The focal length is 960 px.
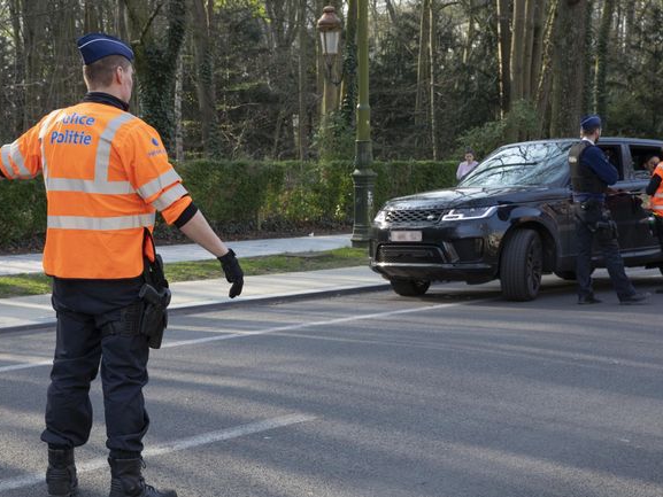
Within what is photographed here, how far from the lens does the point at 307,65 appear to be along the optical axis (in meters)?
39.2

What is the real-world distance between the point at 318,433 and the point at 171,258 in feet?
33.5

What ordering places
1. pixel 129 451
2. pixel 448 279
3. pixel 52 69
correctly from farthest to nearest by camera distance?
1. pixel 52 69
2. pixel 448 279
3. pixel 129 451

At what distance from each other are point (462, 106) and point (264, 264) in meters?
27.0

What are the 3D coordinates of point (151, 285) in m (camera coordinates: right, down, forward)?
(-0.78, 0.16, 4.13)

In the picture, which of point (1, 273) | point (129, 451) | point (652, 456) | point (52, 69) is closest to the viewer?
point (129, 451)

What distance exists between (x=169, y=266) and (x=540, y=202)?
572 centimetres

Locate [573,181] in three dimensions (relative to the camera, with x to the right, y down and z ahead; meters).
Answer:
(2.58, -0.71, 10.26)

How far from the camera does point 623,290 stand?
405 inches

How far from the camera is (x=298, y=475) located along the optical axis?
4.55 metres

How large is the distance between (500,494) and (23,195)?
13.1m

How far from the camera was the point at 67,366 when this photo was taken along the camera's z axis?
413cm

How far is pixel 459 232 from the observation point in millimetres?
10050

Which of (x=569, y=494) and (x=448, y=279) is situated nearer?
(x=569, y=494)

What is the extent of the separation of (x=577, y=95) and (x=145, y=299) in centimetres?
1880

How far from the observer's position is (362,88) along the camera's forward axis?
1679 cm

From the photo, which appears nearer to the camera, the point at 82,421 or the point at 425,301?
the point at 82,421

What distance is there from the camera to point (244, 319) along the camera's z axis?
9619 millimetres

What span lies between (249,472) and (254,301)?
20.4 feet

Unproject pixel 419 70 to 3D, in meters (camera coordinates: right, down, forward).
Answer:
(3.70, -7.45, 40.25)

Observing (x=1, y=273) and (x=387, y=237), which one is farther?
(x=1, y=273)

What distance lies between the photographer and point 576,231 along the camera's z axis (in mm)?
10842

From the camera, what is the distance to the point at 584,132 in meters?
10.2
